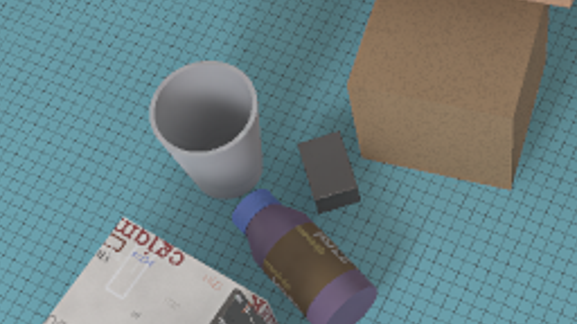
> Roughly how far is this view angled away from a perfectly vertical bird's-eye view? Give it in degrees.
28 degrees.
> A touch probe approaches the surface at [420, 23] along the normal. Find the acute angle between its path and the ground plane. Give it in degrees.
90 degrees.
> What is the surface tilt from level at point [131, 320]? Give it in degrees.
0 degrees.
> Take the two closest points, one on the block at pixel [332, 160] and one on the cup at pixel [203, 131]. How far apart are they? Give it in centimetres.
2.3 cm.
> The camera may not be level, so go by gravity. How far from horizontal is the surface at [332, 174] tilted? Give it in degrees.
0 degrees.
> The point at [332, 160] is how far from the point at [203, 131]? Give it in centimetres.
8.9 cm.
